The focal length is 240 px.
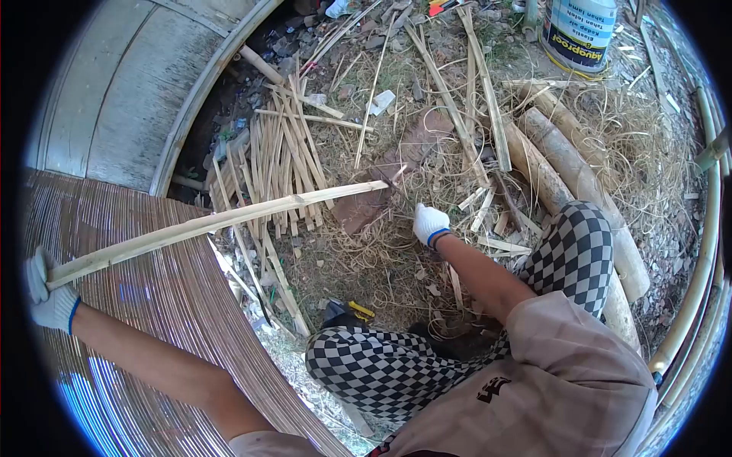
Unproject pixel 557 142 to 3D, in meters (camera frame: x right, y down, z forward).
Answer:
(0.489, -0.232, 0.482)

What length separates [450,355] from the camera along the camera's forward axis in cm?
63.4

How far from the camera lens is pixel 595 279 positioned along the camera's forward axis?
216 millimetres

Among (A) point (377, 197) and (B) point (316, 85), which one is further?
(B) point (316, 85)

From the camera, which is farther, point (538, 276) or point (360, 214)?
point (360, 214)

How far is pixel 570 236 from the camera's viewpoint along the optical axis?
241mm

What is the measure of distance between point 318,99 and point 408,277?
33.21 inches

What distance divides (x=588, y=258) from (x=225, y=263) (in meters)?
1.355

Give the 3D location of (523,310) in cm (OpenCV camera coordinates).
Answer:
(19.0, 11.2, 25.6)

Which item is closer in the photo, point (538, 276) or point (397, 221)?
point (538, 276)

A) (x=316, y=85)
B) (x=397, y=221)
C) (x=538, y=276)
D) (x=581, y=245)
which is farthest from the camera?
(x=316, y=85)

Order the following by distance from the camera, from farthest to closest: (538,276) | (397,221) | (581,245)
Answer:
(397,221) > (538,276) > (581,245)

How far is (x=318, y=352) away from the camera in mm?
373

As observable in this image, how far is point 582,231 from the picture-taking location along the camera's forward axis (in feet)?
0.742

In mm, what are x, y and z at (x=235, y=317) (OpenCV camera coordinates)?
(-596, 373, 769)

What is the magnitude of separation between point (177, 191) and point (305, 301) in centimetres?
122.7

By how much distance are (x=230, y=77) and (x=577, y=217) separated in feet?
9.741

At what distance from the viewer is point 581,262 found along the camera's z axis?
0.228 m

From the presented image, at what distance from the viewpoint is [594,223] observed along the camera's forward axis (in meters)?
0.216

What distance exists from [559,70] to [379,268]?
3.389 ft

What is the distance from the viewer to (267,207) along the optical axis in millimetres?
367

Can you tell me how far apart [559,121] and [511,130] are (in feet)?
0.566

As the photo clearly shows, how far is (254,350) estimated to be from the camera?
716 mm
